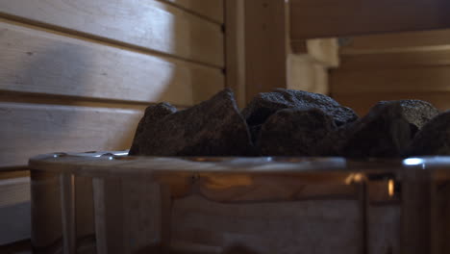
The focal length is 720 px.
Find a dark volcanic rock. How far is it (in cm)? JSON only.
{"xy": [199, 131], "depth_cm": 67.5}
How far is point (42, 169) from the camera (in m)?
0.648
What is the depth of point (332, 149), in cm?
64.9
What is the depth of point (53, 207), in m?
0.647
